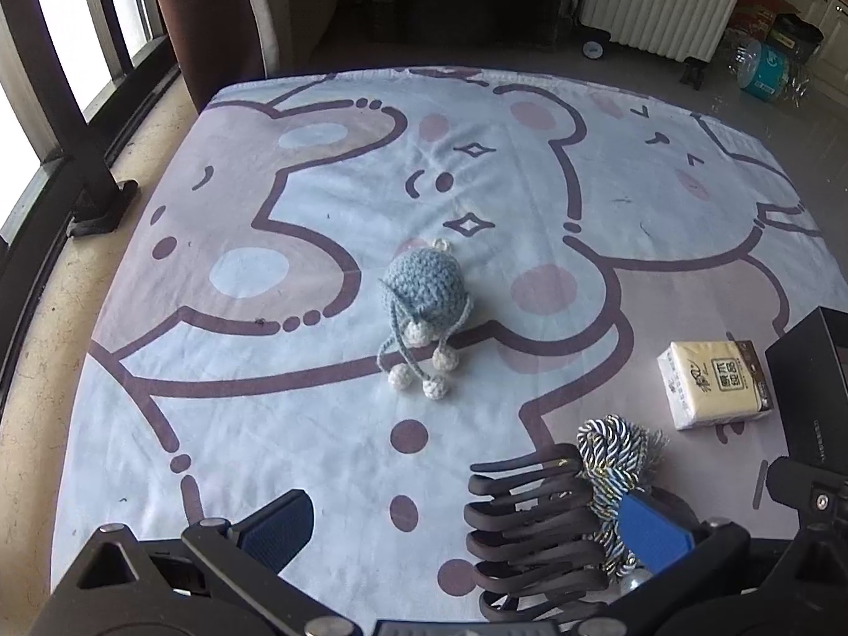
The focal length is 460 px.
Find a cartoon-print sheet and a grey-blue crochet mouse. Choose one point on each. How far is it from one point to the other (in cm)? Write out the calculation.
Cartoon-print sheet: at (609, 224), depth ~ 35.2 cm
Grey-blue crochet mouse: at (427, 299), depth ~ 25.2 cm
Difference across the image ~ 16.4 cm
Depth difference = 35.2 - 25.2 = 10.0 cm
Straight-line distance = sqrt(difference across the image**2 + depth difference**2) = sqrt(16.4**2 + 10.0**2) = 19.2 cm
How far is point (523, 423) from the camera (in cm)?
27.2
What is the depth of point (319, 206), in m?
0.33
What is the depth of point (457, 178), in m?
0.36
